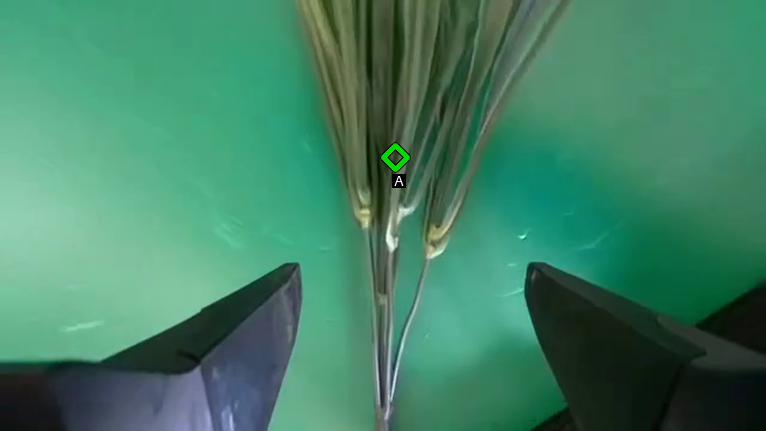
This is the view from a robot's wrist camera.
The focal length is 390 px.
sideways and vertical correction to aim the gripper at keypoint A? left 7 millimetres / up 30 millimetres
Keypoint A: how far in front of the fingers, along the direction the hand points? about 20 millimetres
